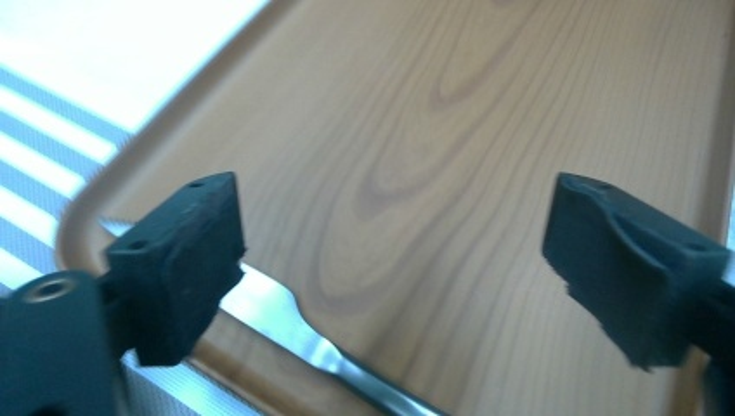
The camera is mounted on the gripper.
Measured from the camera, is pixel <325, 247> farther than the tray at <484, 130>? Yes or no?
no

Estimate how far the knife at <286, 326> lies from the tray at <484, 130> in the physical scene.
14.1 cm

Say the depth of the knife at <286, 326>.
15.7 cm

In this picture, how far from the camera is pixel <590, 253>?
8.0 cm

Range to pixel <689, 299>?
6.2 cm

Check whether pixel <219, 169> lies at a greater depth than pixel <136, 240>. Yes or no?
yes

